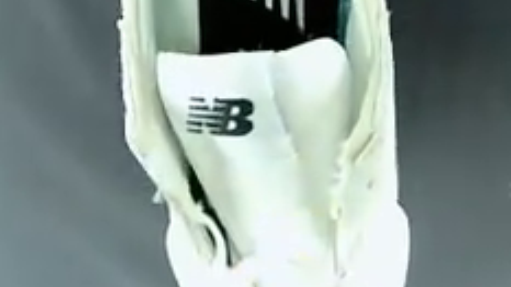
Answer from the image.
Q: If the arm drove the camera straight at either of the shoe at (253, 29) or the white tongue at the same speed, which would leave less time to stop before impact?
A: the white tongue
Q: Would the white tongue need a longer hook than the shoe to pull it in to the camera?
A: no
